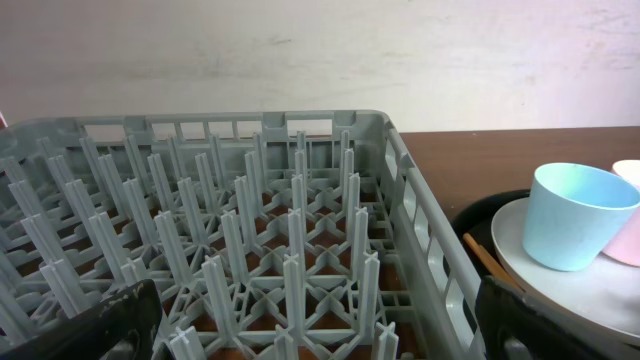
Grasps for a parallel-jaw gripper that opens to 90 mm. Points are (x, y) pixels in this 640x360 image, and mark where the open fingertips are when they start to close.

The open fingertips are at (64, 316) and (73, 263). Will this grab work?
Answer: Yes

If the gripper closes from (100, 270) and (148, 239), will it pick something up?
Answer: No

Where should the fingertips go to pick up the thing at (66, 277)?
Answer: [[36, 310], [99, 271]]

